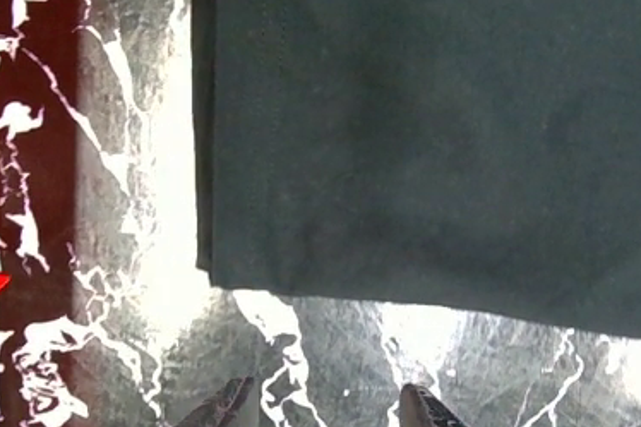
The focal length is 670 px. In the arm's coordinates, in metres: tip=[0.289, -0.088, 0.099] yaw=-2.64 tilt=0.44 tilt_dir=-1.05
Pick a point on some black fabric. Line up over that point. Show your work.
Black fabric: pixel (583, 117)
Where the gripper would land: (333, 259)
Offset right in the image ≈ 0.078 m
Offset up in the image ≈ 0.050 m
Image right, in the arm's axes = (cos(yaw), sin(yaw)) = (cos(-2.64), sin(-2.64)) = (-0.877, -0.481)
Image up, in the arm's axes = (-sin(yaw), cos(yaw)) = (0.481, -0.877)
Move = offset right · image right + offset up · image up = 0.078 · (-0.877, -0.481) + 0.050 · (0.481, -0.877) = (-0.044, -0.081) m
Target = tip + move = (0.289, -0.088) + (-0.044, -0.081) = (0.245, -0.169) m
Length of the move = √((-0.044)² + (-0.081)²) = 0.092 m
Lined up already (within 0.02 m)? 0.092 ≥ 0.02, so no
